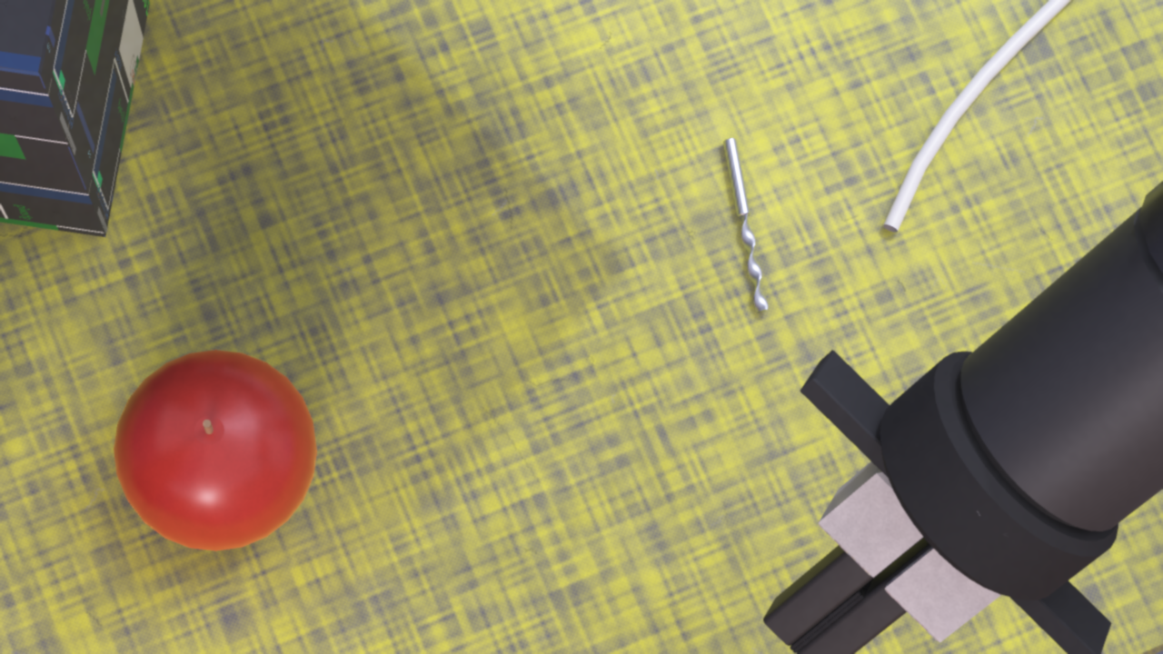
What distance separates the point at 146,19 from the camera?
0.861 meters

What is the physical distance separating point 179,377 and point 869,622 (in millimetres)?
249

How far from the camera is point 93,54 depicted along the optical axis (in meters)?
0.764

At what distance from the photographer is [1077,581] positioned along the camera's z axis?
835mm

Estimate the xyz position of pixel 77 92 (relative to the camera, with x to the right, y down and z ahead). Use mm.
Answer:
(-156, -73, 747)

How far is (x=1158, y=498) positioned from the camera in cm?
84.5

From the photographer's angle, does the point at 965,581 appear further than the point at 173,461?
No

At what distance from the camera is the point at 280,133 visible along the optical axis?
2.805 ft

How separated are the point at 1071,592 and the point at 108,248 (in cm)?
36.9

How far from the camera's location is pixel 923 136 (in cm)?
87.3

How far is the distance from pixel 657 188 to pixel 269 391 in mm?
167

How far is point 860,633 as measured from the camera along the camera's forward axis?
65.3 cm

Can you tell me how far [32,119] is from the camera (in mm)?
725

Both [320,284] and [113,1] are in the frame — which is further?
[320,284]

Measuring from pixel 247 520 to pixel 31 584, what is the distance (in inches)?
3.47

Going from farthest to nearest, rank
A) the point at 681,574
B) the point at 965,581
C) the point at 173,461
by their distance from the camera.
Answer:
the point at 681,574
the point at 173,461
the point at 965,581

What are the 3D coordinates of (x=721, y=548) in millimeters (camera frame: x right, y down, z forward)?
(48, 76, 829)

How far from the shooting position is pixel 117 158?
0.841 metres

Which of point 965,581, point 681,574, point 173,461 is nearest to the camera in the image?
point 965,581

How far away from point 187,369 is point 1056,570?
303 mm

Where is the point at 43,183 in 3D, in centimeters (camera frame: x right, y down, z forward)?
(-17.5, -4.7, 78.7)

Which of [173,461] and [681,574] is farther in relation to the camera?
[681,574]

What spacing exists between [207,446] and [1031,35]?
0.338 metres
